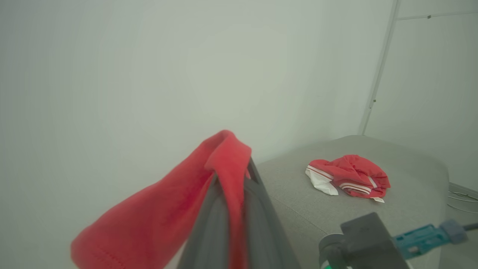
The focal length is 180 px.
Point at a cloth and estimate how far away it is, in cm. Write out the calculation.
Pixel: (351, 173)
Opposite edges: (346, 192), (351, 154)
Span in the image = sqrt((351 - 346)**2 + (192 - 154)**2) = 38 px
Real span ~ 11.5 cm
Distance = focal length * real span / span in the image = 180 * 11.5 / 38 = 54.5 cm
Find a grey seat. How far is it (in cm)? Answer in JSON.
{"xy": [312, 212], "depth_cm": 47.8}
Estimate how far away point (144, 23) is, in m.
0.450
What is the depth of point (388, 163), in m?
0.786
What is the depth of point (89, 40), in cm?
39.5
